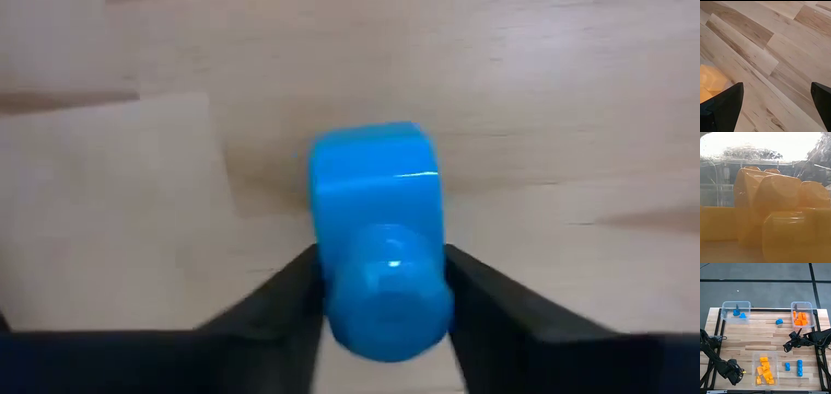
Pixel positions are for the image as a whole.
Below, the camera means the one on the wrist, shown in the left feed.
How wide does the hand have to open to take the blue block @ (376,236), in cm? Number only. 2.9
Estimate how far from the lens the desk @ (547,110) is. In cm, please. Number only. 11.7
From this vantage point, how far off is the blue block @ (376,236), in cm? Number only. 7.8
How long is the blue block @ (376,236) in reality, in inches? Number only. 2.3
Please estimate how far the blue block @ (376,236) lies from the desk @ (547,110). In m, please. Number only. 0.081
